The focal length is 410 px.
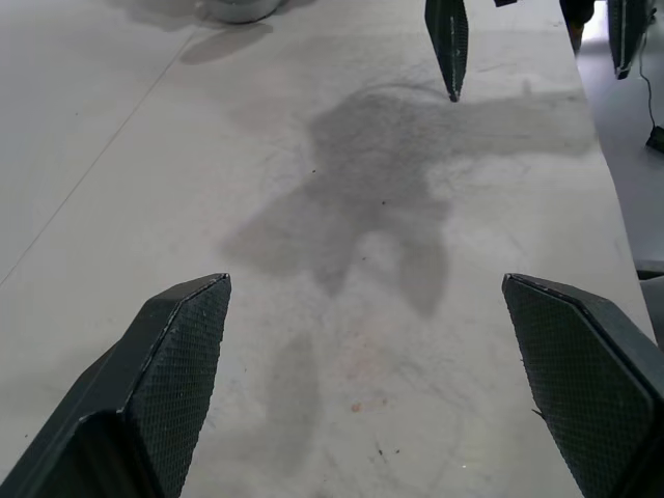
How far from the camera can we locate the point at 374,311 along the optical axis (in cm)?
22.1

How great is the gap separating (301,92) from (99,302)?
0.722ft

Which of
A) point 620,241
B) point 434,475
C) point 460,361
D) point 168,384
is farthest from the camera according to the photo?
point 620,241

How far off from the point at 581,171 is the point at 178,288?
260 millimetres

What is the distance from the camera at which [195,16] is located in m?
0.447

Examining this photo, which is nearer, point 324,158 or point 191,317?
point 191,317

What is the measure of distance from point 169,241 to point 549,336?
236 millimetres

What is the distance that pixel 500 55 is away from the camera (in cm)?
33.4

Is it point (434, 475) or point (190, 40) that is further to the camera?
point (190, 40)

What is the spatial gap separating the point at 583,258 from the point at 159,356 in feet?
0.743

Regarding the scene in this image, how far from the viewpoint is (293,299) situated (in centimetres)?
23.2

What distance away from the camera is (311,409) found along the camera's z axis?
0.197m

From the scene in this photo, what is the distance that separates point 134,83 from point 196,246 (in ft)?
0.722

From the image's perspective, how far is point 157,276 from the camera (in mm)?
251

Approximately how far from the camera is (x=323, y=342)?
0.707 feet

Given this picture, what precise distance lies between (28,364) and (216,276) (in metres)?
0.201

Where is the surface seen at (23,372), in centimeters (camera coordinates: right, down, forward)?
(-17.3, 6.7, 22.7)

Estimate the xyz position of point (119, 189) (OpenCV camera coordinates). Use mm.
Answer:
(-155, -47, 299)

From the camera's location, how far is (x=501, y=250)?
232 mm

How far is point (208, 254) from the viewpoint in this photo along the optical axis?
0.255 m

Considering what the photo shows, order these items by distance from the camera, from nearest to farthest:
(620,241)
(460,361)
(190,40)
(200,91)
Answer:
(460,361), (620,241), (200,91), (190,40)

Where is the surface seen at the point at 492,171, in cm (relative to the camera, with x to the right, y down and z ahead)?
(10.4, -5.3, 26.5)

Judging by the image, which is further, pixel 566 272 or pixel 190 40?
pixel 190 40
